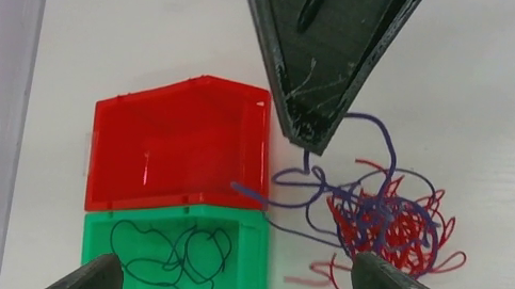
How much farther forward along the gripper's pointing direction is the green bin at (248, 268) than the fingertips (cm)? Round it. Digits only. Answer: 14
Relative to the gripper, how far over to the left or right is the red bin at (165, 150) (cm)? Round it. Digits only. Use signs: + is right. Answer: -8
How far must I push the gripper forward so the fingertips line up with the red bin at (165, 150) (cm)? Round it. Digits only. Answer: 30
